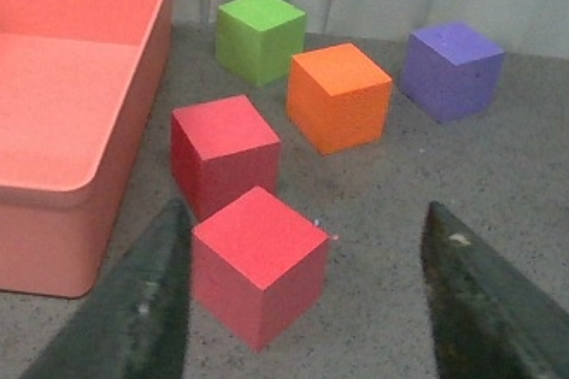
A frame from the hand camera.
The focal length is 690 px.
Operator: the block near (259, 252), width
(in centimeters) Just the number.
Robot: 8.4
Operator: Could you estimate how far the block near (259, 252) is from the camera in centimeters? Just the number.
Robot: 39.3
